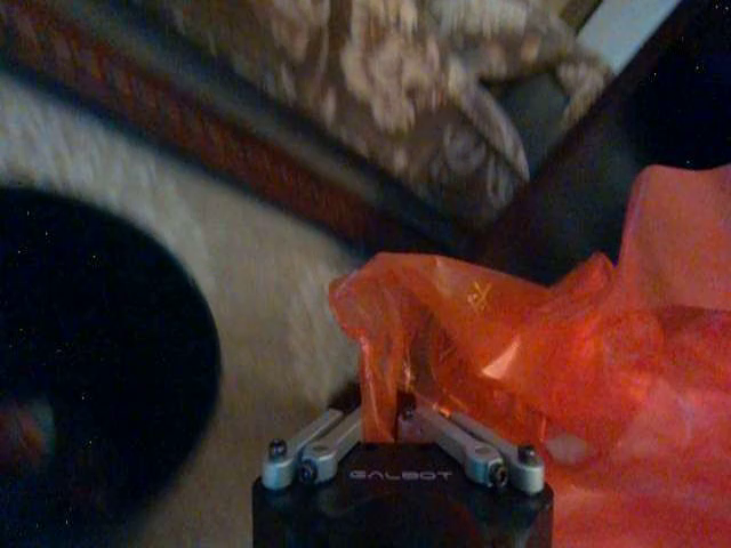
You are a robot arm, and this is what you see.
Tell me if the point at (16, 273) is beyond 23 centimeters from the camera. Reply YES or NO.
YES

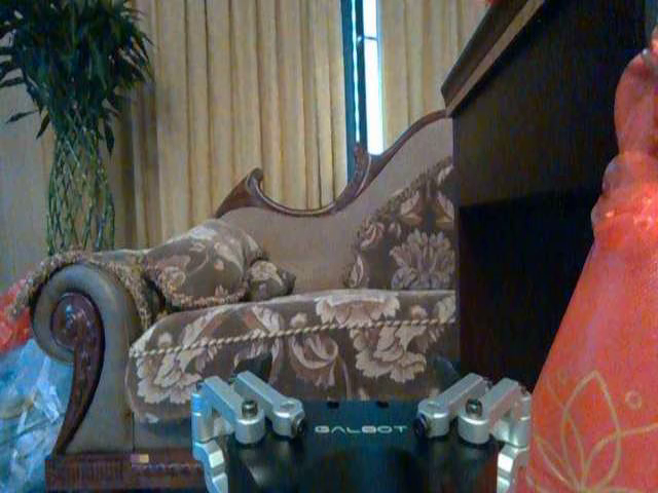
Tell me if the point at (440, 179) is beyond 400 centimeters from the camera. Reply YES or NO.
NO

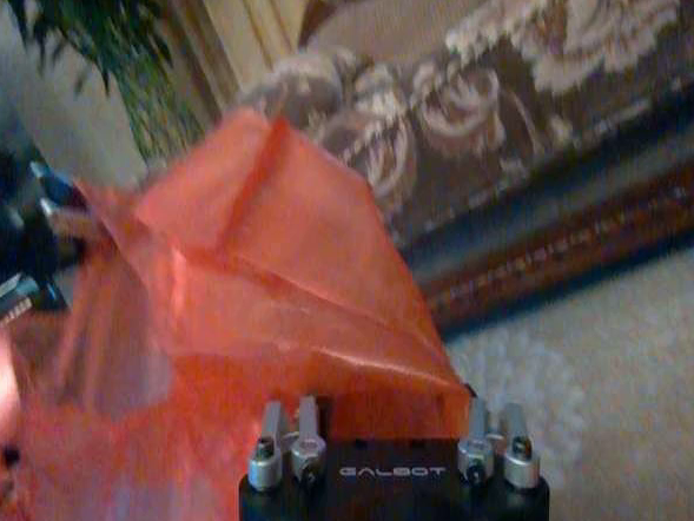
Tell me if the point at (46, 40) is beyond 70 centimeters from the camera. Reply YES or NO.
YES

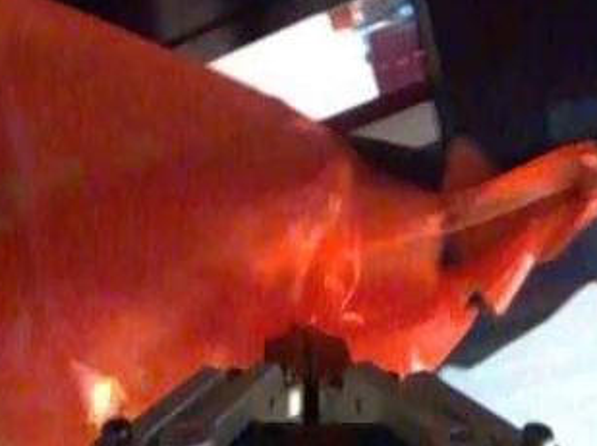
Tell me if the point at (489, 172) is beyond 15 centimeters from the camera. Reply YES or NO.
YES

